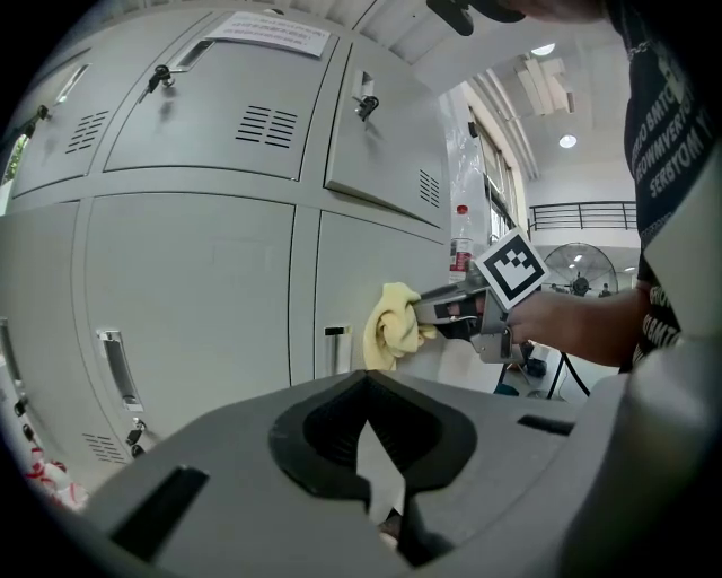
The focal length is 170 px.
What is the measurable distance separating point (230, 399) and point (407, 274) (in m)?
0.313

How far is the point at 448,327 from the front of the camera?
9.89 inches

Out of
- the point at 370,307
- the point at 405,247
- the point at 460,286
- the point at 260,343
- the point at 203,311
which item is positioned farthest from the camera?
the point at 405,247

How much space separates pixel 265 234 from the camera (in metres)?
0.168

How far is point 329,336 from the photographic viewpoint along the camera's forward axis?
220 millimetres

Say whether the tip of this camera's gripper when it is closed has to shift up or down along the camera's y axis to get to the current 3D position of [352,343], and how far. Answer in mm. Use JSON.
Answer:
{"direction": "down", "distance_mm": 28}

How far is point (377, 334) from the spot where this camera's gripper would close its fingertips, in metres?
0.130

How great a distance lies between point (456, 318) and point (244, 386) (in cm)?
27.3

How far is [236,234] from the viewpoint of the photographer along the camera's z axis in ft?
0.497

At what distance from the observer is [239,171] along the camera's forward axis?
143mm

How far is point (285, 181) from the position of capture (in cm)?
17.2

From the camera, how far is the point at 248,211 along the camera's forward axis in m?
0.155

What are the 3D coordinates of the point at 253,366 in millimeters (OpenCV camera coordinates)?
(-127, 92, 170)

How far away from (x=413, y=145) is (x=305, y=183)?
238 mm

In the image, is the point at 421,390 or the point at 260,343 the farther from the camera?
the point at 260,343

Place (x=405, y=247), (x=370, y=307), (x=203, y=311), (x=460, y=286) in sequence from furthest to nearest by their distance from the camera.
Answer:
(x=405, y=247) > (x=370, y=307) > (x=460, y=286) > (x=203, y=311)

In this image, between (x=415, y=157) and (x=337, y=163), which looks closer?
(x=337, y=163)

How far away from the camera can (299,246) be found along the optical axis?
18.9 centimetres

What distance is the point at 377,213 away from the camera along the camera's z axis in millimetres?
242

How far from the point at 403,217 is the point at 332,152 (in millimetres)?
148

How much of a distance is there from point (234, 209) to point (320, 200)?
0.332 ft

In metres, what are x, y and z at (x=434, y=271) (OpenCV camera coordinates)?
(0.146, -0.033, 0.327)

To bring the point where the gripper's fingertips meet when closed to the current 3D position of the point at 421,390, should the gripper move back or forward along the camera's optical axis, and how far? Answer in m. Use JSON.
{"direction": "back", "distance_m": 0.035}

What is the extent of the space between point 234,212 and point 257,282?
0.263ft

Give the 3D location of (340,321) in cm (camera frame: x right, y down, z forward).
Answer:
(-2.9, 4.5, 22.6)

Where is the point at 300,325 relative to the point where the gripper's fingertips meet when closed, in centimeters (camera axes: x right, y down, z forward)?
(-8.2, -0.7, 8.8)

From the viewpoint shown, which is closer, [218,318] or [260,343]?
[218,318]
